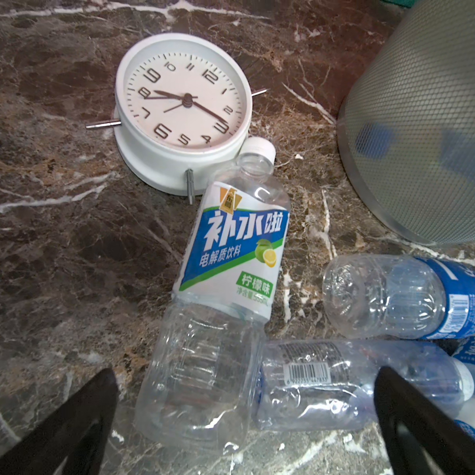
(1) In the wrist camera image, does the barcode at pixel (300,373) need to be moved right or left to be at the white-labelled bottle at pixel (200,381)?
1) right
2) left
Solution: 2
(2) Tell me whether the clock has to head closer to the camera or farther from the camera to reach the white-labelled bottle.
1) closer
2) farther
Solution: 1
(3) Compared with the clock, is the barcode further right or left in the photo?
1) left
2) right
Solution: 2
(4) To be placed on the clock, does the white-labelled bottle have to go down or up in the frame?
1) up
2) down
Solution: 1
(5) Assess: is the clock too wide for a finger spread of 20 cm?
1) No
2) Yes
Solution: 1
